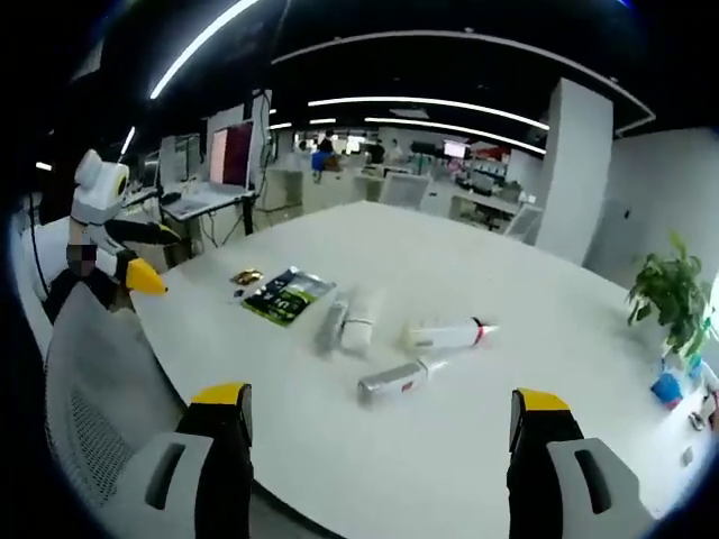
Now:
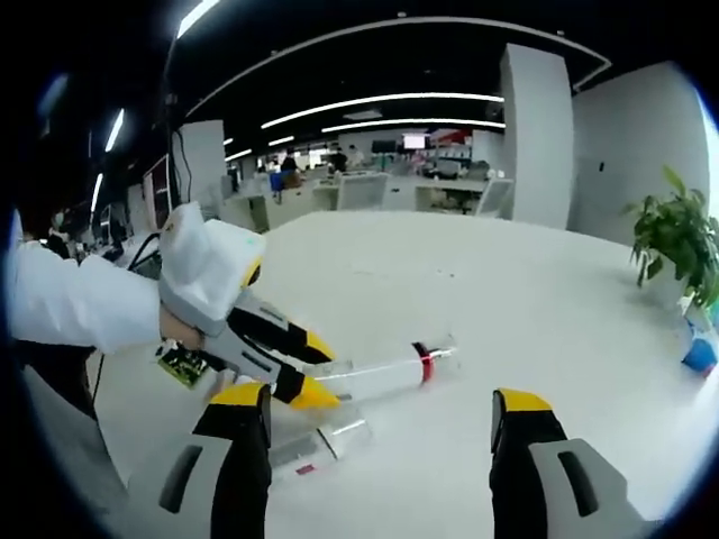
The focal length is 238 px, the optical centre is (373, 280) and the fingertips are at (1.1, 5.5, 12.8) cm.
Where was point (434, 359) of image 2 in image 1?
[484, 331]
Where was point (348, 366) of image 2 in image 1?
[420, 325]
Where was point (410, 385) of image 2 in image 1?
[465, 345]
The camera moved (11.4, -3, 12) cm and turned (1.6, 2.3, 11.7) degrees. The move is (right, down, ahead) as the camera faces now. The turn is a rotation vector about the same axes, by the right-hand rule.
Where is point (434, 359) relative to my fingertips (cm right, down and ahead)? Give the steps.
Same point in image 1: (484, 331)
Lens distortion: too large to triangulate
Depth ≈ 23.5 cm
Right of the camera ≈ 6.4 cm
Down from the camera ≈ 8.4 cm
Offset = (right, down, depth) − fingertips = (6.4, 8.4, 23.5) − (1.1, 5.5, 12.8) = (5.3, 2.9, 10.7) cm
Is that point where the fingertips would close? no
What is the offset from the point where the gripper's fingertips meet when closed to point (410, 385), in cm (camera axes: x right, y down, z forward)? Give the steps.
Same point in image 1: (465, 345)
Lens distortion: too large to triangulate
Depth ≈ 23.5 cm
Right of the camera ≈ 3.9 cm
Down from the camera ≈ 11.3 cm
Offset = (right, down, depth) − fingertips = (3.9, 11.3, 23.5) − (1.1, 5.5, 12.8) = (2.8, 5.8, 10.7) cm
Is that point where the fingertips would close? no
